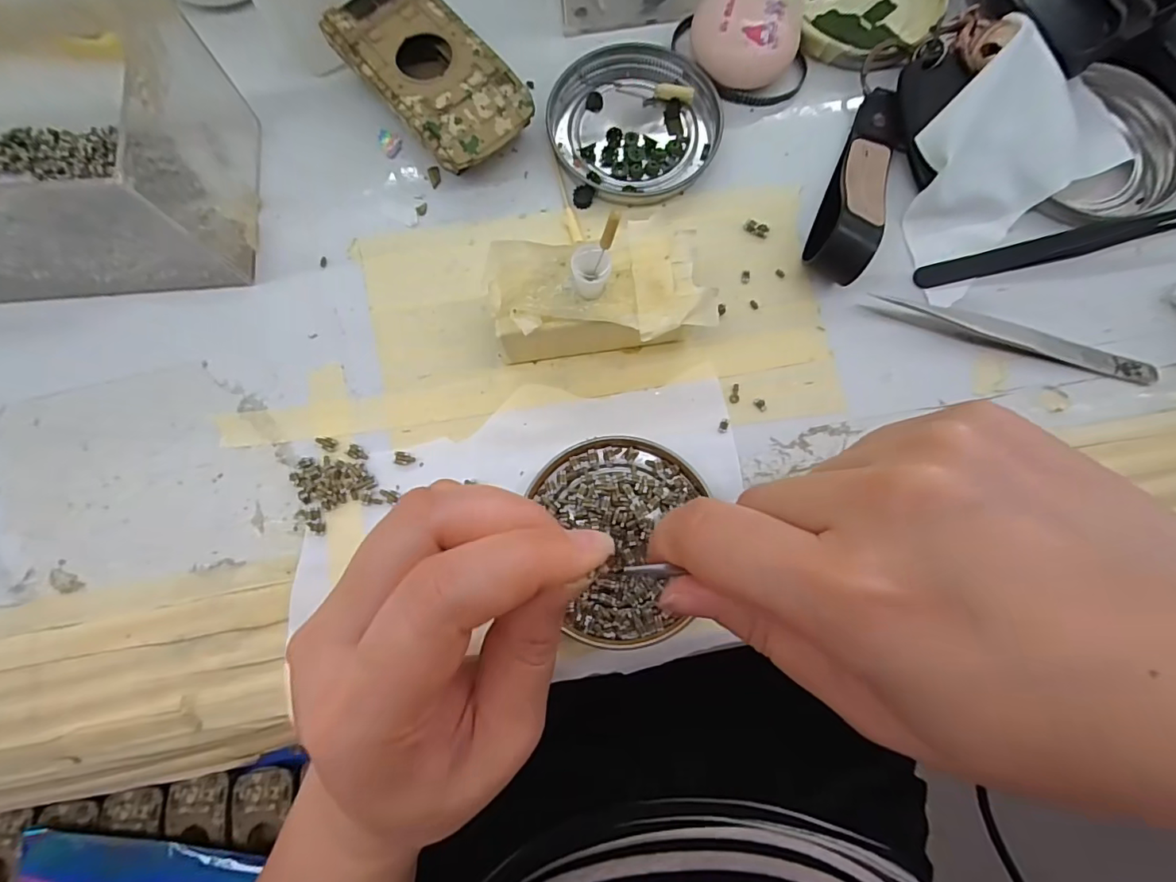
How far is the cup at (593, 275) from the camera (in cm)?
19.2
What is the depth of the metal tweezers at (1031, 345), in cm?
22.8
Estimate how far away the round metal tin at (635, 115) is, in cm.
24.8
